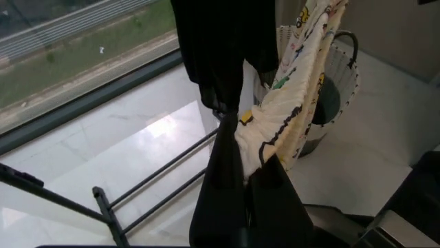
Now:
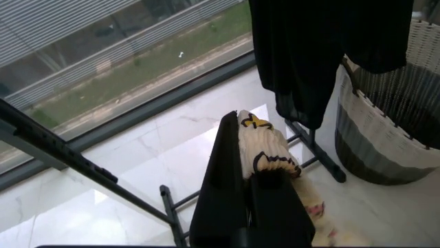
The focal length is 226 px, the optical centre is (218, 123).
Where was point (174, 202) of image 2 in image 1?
[110, 202]
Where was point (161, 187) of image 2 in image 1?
[94, 188]
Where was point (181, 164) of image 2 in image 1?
[114, 164]
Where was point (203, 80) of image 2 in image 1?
[130, 76]
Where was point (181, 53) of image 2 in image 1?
[102, 48]
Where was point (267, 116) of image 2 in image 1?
[199, 109]
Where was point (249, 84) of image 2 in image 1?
[178, 80]
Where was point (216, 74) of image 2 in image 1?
[144, 71]
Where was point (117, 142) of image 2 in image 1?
[33, 148]
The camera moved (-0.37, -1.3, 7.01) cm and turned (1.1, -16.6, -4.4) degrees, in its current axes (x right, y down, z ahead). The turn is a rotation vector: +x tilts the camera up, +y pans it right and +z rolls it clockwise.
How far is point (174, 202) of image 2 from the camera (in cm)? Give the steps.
Same point in image 1: (110, 202)
Lens distortion: small
Without the rotation = (110, 202) rotated by (-1.1, 16.6, 4.4) degrees = (177, 194)
Shift in y = 194 - 202 = -8 px, too small to triangulate
Estimated depth ≈ 103.6 cm
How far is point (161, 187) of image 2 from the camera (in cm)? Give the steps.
Same point in image 1: (94, 188)
Lens distortion: small
Without the rotation = (94, 188) rotated by (-1.1, 16.6, 4.4) degrees = (165, 179)
Shift in y = 179 - 187 = -8 px, too small to triangulate
Estimated depth ≈ 106.7 cm
